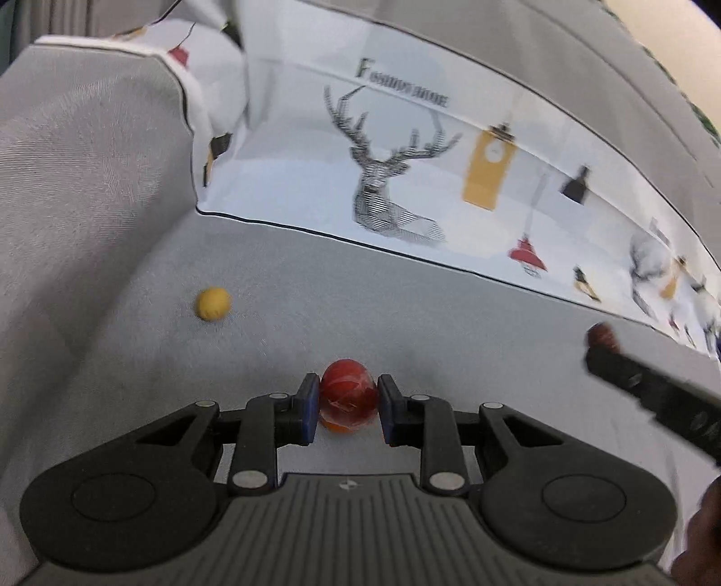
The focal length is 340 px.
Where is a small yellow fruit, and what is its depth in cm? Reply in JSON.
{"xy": [214, 302], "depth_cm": 24.7}
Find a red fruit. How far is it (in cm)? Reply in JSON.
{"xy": [349, 393], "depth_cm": 13.9}
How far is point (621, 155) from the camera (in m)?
0.380
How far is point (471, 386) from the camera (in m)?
0.297
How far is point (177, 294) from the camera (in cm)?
25.9
